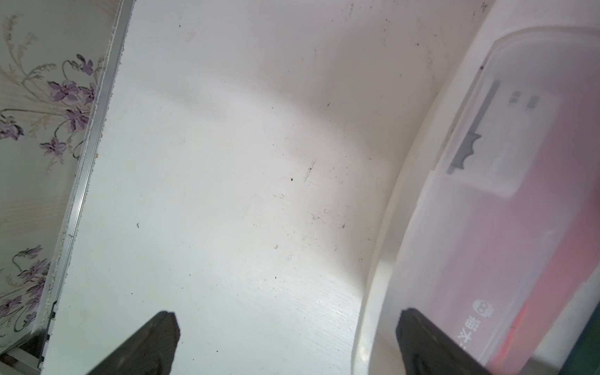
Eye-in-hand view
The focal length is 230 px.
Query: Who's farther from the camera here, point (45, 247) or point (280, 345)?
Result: My answer is point (45, 247).
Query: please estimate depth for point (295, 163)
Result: 197 millimetres, roughly.
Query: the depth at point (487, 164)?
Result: Looks like 186 millimetres.
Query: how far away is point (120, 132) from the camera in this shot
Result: About 205 millimetres.
